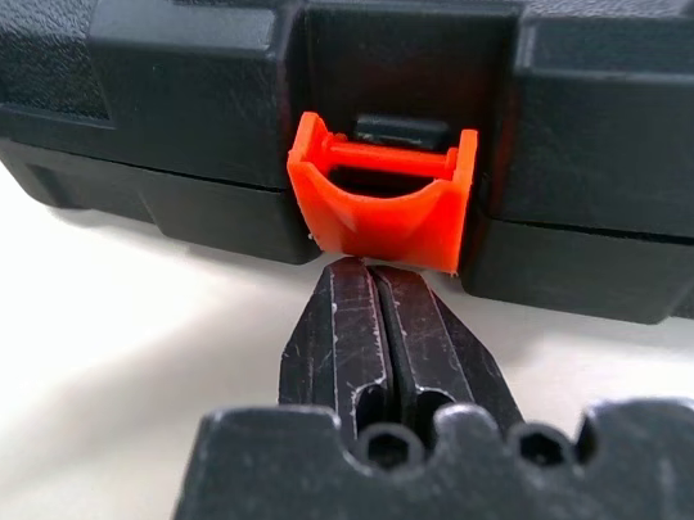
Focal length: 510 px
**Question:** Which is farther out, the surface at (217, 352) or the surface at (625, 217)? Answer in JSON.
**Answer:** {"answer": "surface at (217, 352)"}

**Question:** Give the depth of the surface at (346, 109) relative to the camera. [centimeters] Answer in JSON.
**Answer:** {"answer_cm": 8.8}

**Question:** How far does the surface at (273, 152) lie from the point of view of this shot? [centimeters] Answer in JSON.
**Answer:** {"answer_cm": 8.7}

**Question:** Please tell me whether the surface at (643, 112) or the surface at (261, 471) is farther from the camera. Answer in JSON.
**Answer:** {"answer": "surface at (643, 112)"}

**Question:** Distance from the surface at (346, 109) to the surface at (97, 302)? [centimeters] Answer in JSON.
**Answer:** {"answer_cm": 7.4}

